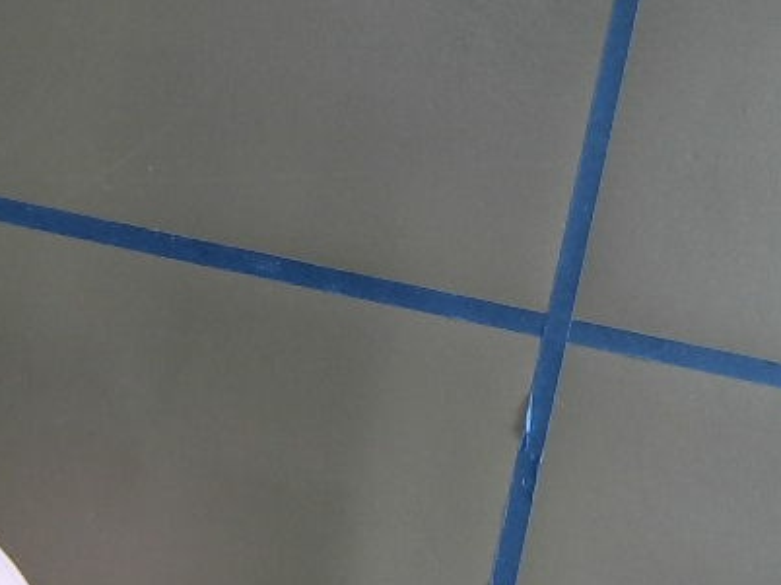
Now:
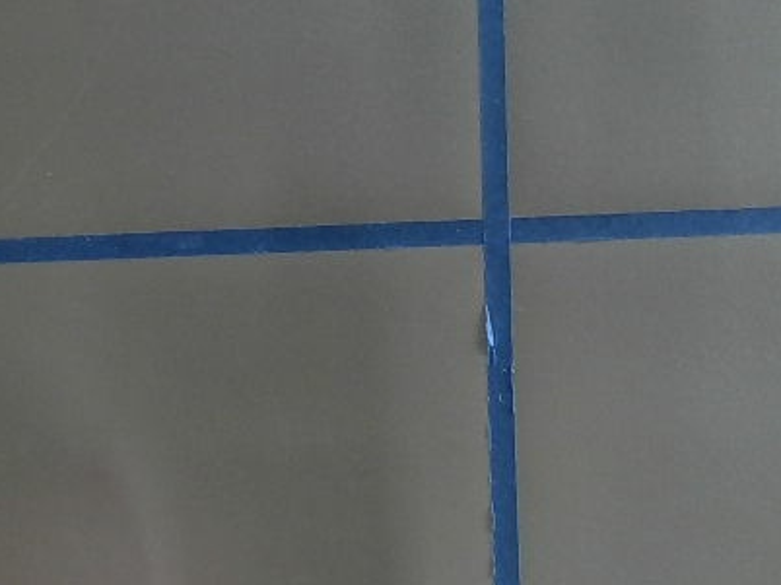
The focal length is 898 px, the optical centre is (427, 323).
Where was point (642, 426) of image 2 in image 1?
[645, 539]
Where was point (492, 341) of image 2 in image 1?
[528, 428]
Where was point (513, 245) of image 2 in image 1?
[569, 345]
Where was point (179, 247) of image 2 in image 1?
[258, 268]
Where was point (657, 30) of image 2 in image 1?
[745, 183]
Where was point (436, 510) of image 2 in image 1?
[438, 571]
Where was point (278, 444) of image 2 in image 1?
[306, 475]
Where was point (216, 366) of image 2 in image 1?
[266, 387]
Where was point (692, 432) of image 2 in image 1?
[690, 556]
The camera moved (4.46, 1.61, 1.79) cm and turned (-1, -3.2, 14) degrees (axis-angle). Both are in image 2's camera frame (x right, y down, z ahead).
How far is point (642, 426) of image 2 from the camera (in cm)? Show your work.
Match in image 1: (645, 539)
Lens distortion: small
Without the rotation = (645, 539) rotated by (1, 3.2, -14) degrees = (742, 460)
Shift in x = 742 - 642 = 100 px
Pixels from centre = 742 - 427 = 315 px
Depth = (focal length * move right - pixels from centre * move ahead) / shift = (898 * 4.46 - 315 * 1.79) / 100 = (4005.08 - 563.85) / 100 = 3441.23 / 100 = 34.4 cm
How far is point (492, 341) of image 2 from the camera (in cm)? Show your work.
Match in image 1: (528, 428)
Lens distortion: small
Without the rotation = (528, 428) rotated by (1, 3.2, -14) degrees = (599, 379)
Shift in x = 599 - 492 = 107 px
Pixels from centre = 599 - 427 = 172 px
Depth = (focal length * move right - pixels from centre * move ahead) / shift = (898 * 4.46 - 172 * 1.79) / 107 = (4005.08 - 307.88) / 107 = 3697.2 / 107 = 34.6 cm
